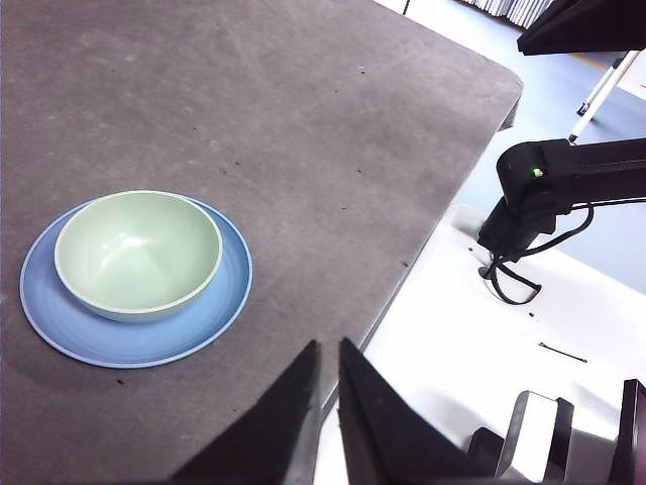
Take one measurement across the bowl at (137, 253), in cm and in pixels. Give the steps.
Real span ≈ 14.0 cm
Opposite edges: (85, 305), (189, 201)
Span in pixels = √((189 − 85)² + (305 − 201)²) = 147 px
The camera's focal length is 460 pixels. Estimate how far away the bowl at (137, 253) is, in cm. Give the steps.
Distance from the camera = focal length × real span / span in pixels = 460 × 14.0 / 147 = 43.8 cm
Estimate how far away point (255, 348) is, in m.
0.435
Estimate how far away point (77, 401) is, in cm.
37.1
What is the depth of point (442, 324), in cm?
50.3
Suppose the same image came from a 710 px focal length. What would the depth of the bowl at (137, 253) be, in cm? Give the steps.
Distance from the camera = focal length × real span / span in pixels = 710 × 14.0 / 147 = 67.6 cm
